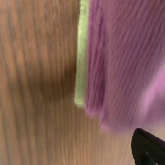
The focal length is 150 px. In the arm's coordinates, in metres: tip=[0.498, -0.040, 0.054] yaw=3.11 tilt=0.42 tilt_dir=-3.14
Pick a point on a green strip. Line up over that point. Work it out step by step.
Green strip: at (82, 55)
Where the gripper would land: (34, 89)
Offset right in the picture ≈ 0.047 m
Offset up in the picture ≈ 0.034 m
Picture right, in the arm's axes = (cos(yaw), sin(yaw)) = (cos(3.11), sin(3.11)) = (-1.000, 0.032)
Picture up, in the arm's axes = (-sin(yaw), cos(yaw)) = (-0.032, -1.000)
Move = offset right * picture right + offset up * picture up = 0.047 * (-1.000, 0.032) + 0.034 * (-0.032, -1.000) = (-0.048, -0.032) m
Goal = tip + move = (0.498, -0.040) + (-0.048, -0.032) = (0.450, -0.072) m
Length of the move = sqrt((-0.048)^2 + (-0.032)^2) = 0.058 m
Lined up before moving (within 0.02 m)? 0.058 >= 0.02, so no
